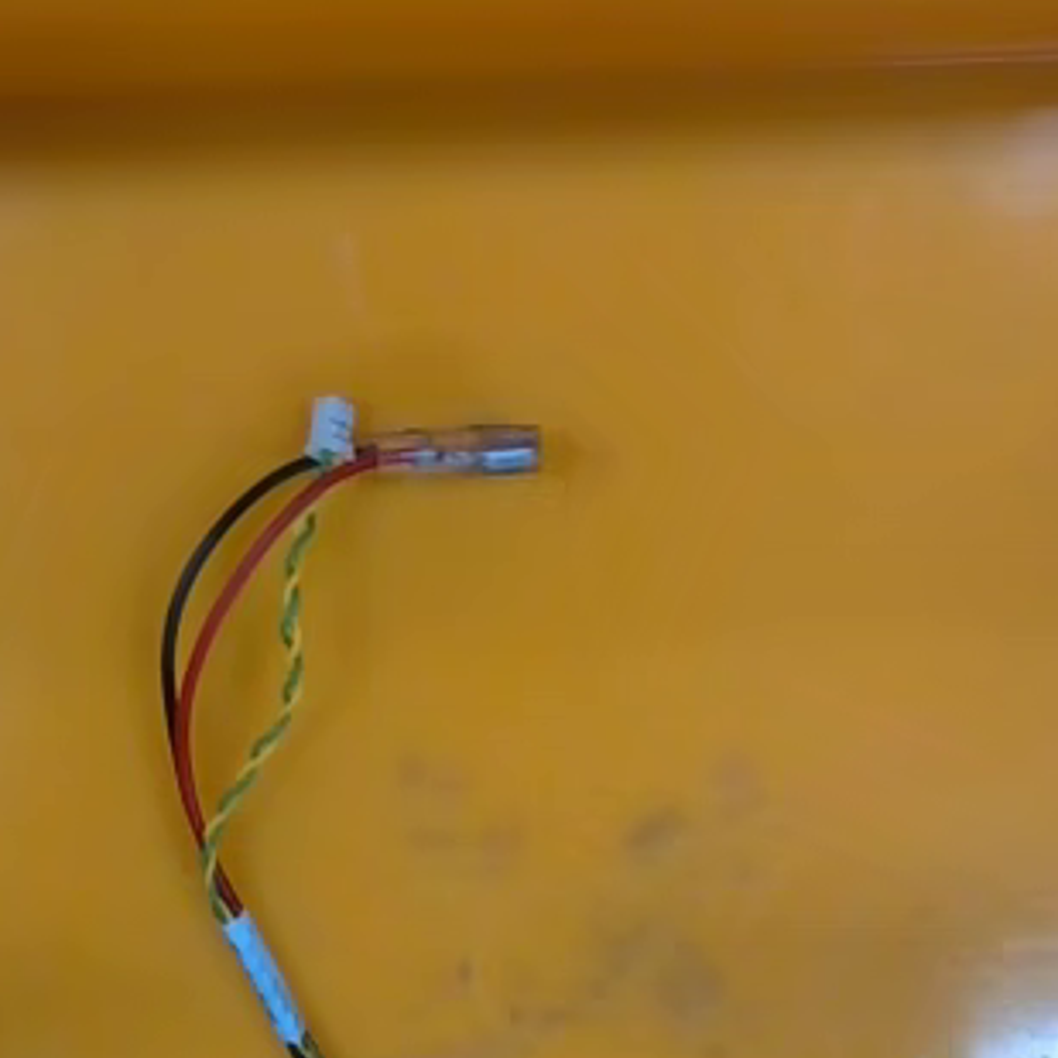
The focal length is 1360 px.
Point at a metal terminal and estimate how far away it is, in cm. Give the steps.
Pixel: (491, 446)
Edges: (374, 450), (539, 450)
Size in pixels = 539 - 374 = 165 px
Actual size ≈ 2.3 cm
Depth = focal length × actual size / size in pixels = 1360 × 2.3 / 165 = 19.0 cm
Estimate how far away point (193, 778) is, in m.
0.205
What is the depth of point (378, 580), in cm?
19.7
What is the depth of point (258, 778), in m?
0.206
